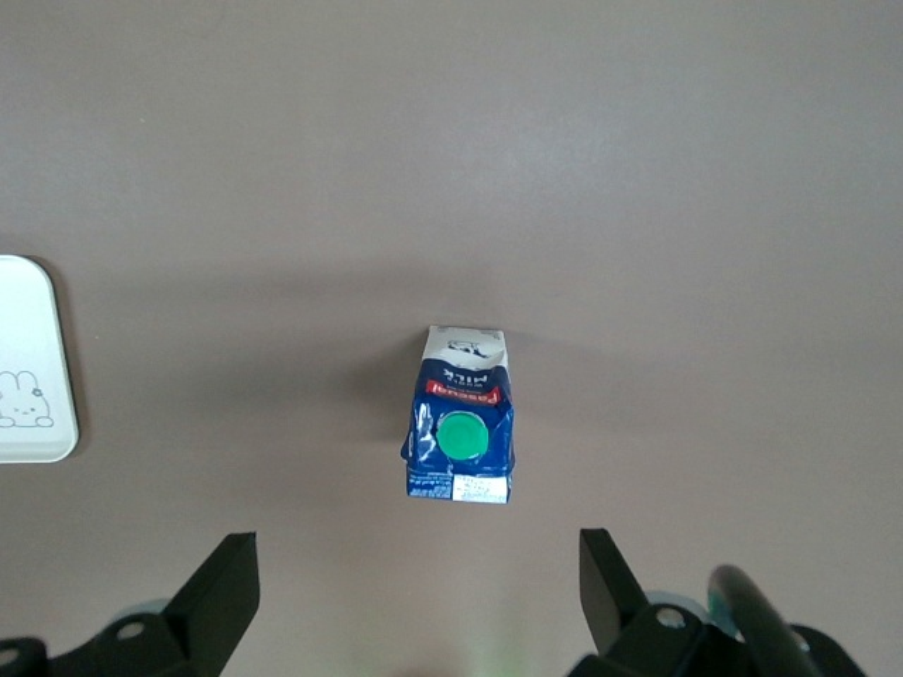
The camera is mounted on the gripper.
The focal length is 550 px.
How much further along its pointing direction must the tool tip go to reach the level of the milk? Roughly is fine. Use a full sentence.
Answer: Along the gripper's pointing direction, the milk lies ahead of the fingertips by 0.20 m.
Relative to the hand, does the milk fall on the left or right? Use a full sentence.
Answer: To center on the milk, the arm must translate right.
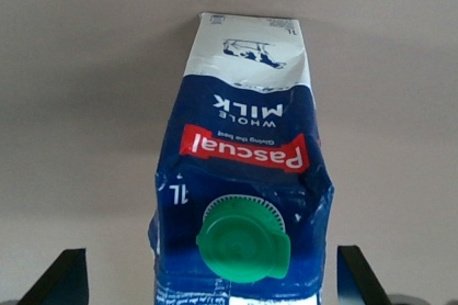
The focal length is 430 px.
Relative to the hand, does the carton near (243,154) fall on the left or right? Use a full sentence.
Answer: To center on the carton near (243,154), the arm must translate right.
